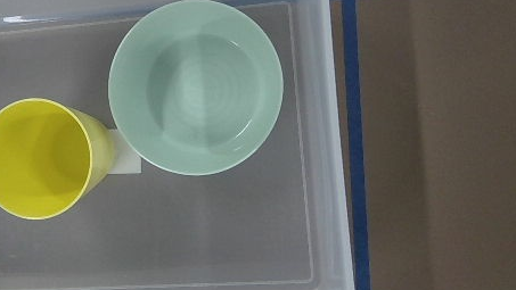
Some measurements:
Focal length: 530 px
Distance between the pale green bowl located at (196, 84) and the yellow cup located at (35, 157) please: around 0.132 meters
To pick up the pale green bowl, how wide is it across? around 0.120 meters
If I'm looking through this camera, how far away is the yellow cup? around 0.394 meters
